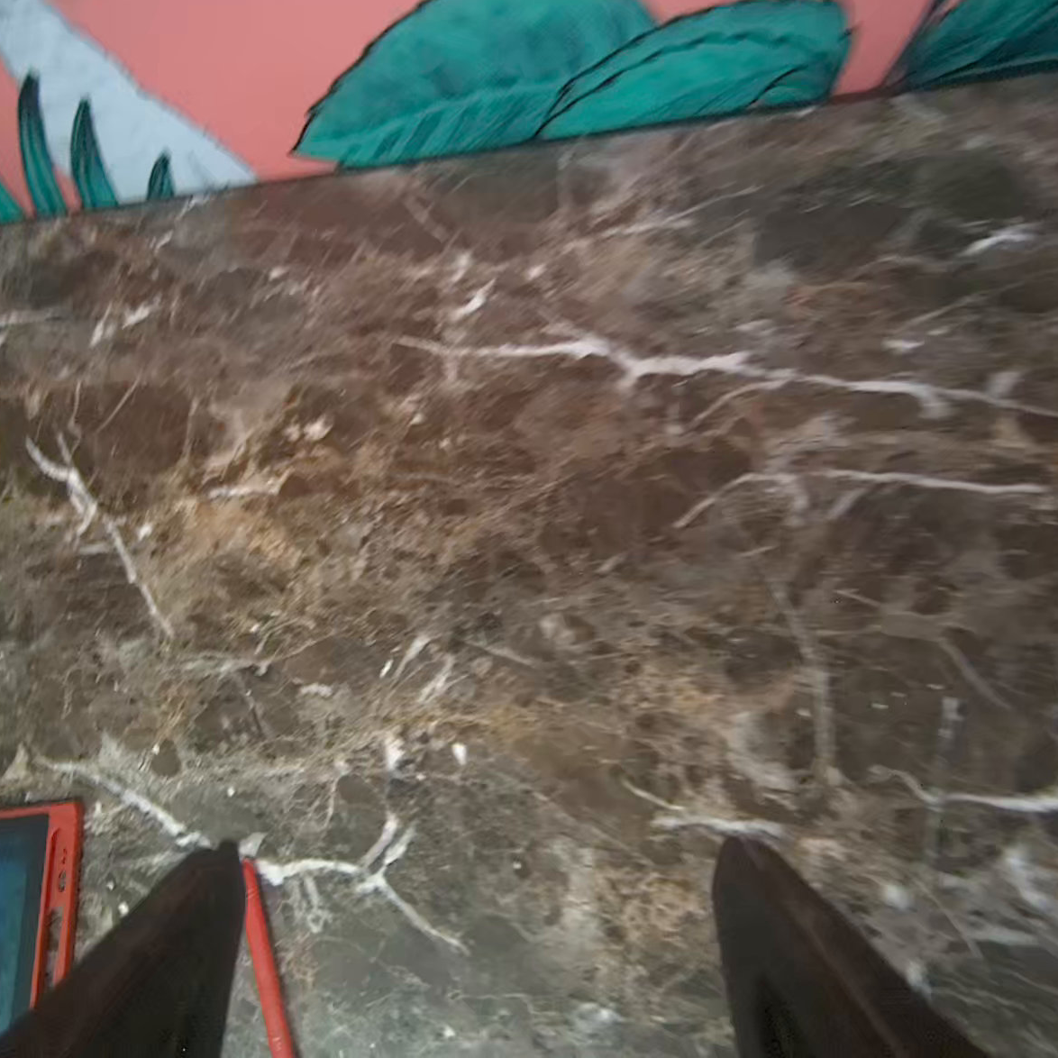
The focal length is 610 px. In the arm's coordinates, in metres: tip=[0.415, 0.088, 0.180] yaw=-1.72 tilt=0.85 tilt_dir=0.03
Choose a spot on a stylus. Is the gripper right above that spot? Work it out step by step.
Stylus: pixel (265, 958)
Where the gripper would land: (553, 816)
Offset right in the picture: about -0.123 m
Offset up in the picture: about -0.053 m
Picture right, in the arm's axes = (cos(yaw), sin(yaw)) = (cos(-1.72), sin(-1.72)) = (-0.149, -0.989)
Picture up, in the arm's axes = (-sin(yaw), cos(yaw)) = (0.989, -0.149)
Move = offset right * picture right + offset up * picture up = -0.123 * (-0.149, -0.989) + (-0.053) * (0.989, -0.149) = (-0.034, 0.130) m
New position = tip + move = (0.415, 0.088) + (-0.034, 0.130) = (0.381, 0.218) m
Distance to move = sqrt((-0.034)^2 + 0.130^2) = 0.134 m
Lined up (within 0.02 m)? 0.134 >= 0.02, so no
